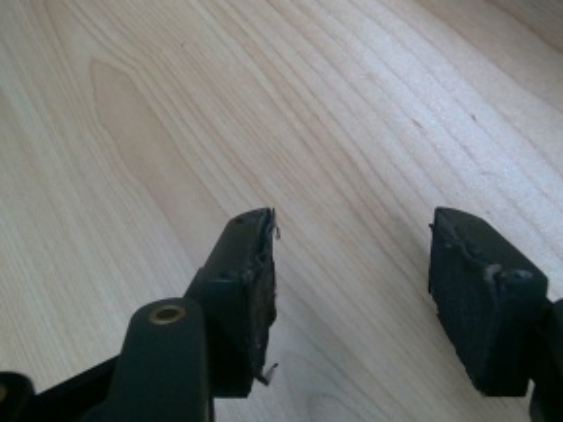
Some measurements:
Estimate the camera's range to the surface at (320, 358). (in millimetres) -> Roughly 132 millimetres from the viewpoint.
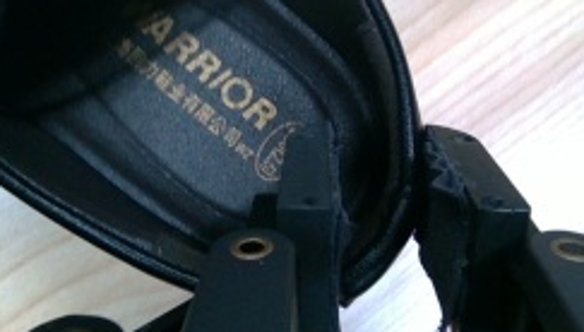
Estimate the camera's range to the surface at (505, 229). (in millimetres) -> Roughly 76 millimetres from the viewpoint.
